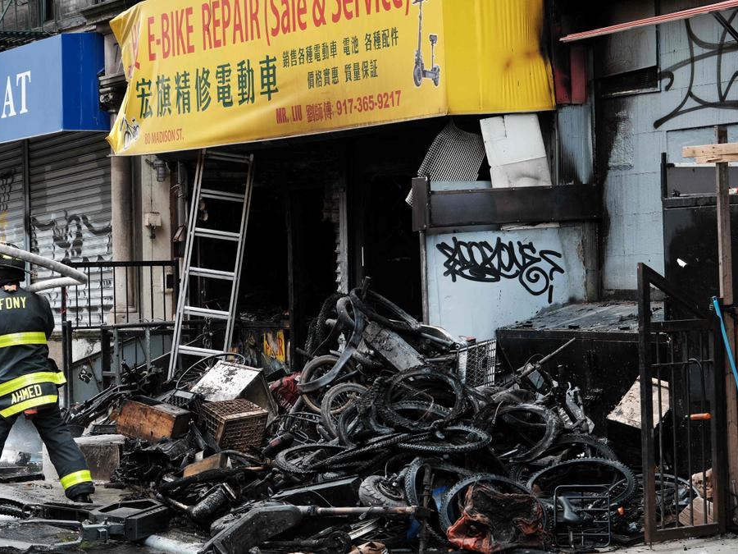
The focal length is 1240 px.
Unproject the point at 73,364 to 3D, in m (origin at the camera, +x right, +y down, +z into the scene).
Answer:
(-3.34, 0.99, 13.92)

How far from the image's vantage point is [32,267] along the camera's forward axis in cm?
1758

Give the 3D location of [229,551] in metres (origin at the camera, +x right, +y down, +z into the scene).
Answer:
(-0.79, 1.55, 7.01)

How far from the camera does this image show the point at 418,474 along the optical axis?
7.81 meters

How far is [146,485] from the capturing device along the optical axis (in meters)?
9.66

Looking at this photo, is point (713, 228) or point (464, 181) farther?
point (464, 181)

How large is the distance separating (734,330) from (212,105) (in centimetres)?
651

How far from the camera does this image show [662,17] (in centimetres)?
850

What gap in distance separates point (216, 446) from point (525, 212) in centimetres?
321

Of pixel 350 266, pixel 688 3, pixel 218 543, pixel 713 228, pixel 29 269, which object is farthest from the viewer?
pixel 29 269

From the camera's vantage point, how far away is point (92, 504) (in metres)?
8.84

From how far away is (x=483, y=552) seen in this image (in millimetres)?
7085

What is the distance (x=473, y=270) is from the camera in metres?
10.5

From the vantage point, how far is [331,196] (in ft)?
44.5

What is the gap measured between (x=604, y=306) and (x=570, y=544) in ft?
11.2

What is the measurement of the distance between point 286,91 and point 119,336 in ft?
12.2

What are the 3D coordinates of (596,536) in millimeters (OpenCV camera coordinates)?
(1354, 1543, 7438)

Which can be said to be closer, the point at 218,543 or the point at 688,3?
the point at 218,543

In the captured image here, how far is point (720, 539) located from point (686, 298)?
1415 millimetres

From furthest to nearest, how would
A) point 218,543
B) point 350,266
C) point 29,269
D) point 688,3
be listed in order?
point 29,269 → point 350,266 → point 688,3 → point 218,543

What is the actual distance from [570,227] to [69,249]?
8588 millimetres

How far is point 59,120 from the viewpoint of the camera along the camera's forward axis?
14934 millimetres

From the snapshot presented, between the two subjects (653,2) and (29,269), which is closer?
(653,2)
